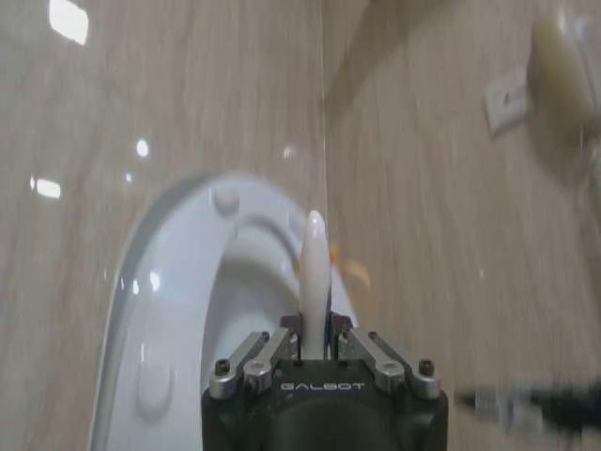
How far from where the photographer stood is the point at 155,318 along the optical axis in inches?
10.68

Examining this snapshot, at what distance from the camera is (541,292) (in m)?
0.586

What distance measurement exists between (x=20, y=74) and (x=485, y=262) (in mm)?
956

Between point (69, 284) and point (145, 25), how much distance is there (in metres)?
0.510

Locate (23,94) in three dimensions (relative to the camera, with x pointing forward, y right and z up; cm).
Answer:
(52.8, -49.4, 17.4)

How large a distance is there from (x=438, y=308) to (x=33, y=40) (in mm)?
945

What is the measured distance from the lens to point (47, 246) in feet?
1.606

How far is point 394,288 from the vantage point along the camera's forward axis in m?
0.844

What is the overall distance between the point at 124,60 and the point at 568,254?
96.5 cm

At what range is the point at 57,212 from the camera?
51.2 centimetres

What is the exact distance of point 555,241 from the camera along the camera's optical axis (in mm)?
586

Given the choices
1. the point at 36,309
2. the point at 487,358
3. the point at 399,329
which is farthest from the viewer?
the point at 399,329

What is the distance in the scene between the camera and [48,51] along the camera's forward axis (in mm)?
577

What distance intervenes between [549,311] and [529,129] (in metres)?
0.301

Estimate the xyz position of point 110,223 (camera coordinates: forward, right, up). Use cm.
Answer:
(56.1, -36.1, 0.6)

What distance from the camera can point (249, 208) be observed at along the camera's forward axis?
427mm

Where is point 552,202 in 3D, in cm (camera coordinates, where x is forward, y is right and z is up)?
(60.3, 49.8, 3.7)

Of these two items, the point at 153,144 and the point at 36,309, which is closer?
the point at 36,309

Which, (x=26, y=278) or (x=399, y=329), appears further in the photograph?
(x=399, y=329)

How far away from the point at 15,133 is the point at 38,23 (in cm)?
19.5

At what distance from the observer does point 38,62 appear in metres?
0.562

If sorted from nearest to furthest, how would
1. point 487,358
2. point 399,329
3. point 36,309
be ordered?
point 36,309, point 487,358, point 399,329

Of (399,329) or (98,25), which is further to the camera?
(399,329)
